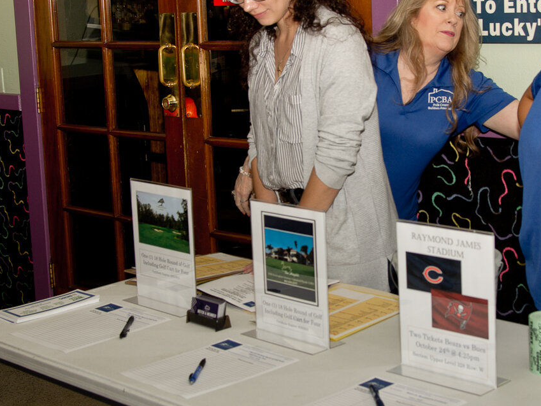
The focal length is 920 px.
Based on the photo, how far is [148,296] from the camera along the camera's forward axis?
245 cm

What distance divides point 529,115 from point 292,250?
67 cm

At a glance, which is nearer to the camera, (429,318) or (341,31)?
(429,318)

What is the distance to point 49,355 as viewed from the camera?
2.11 metres

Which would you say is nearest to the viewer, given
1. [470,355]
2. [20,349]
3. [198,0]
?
[470,355]

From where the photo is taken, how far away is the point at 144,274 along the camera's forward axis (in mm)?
2440

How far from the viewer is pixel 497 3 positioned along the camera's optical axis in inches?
117

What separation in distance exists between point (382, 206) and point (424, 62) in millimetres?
522

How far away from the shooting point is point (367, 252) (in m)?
2.59

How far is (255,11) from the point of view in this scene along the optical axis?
8.29ft

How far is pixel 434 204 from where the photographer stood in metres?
3.29

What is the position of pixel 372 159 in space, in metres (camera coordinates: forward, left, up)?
(2.59, -0.29, 0.13)

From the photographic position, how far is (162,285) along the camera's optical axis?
2.39 meters

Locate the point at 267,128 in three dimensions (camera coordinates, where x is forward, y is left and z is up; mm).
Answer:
(2676, 9, 218)

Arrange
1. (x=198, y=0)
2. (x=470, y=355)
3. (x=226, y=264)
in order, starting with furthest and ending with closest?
(x=198, y=0), (x=226, y=264), (x=470, y=355)

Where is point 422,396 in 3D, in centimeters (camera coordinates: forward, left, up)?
(170, -28, -36)

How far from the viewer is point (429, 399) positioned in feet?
5.54

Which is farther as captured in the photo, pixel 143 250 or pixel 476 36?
pixel 476 36

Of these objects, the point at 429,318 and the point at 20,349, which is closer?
the point at 429,318

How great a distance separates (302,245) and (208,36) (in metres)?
2.23

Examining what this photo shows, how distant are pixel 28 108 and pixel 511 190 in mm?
2714

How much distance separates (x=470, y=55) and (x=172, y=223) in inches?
45.9

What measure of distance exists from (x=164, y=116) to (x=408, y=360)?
2627mm
